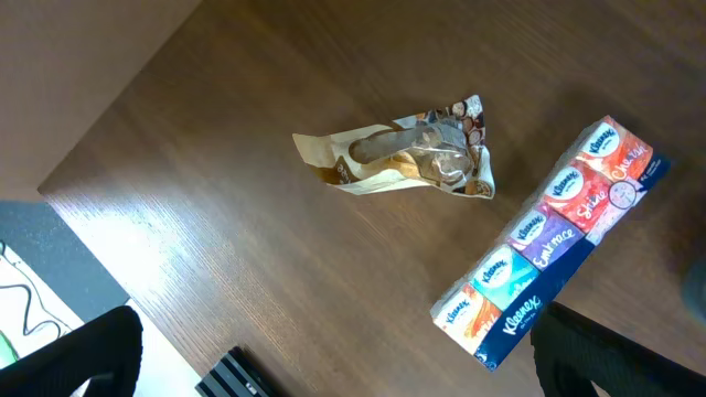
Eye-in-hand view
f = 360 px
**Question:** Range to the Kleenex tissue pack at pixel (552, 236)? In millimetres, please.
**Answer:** Around 341 mm.

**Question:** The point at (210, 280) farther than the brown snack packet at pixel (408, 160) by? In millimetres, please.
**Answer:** Around 71 mm.

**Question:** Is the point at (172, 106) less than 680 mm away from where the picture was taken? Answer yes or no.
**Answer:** Yes.

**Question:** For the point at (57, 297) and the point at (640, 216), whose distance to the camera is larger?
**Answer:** The point at (57, 297).

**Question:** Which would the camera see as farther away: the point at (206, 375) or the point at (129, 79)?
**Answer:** The point at (129, 79).

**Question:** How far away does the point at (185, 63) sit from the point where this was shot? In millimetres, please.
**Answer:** Around 479 mm.

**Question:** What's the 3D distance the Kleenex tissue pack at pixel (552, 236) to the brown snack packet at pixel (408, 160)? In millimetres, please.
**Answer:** Around 157 mm.

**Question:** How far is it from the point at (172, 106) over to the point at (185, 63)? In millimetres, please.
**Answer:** Around 61 mm.

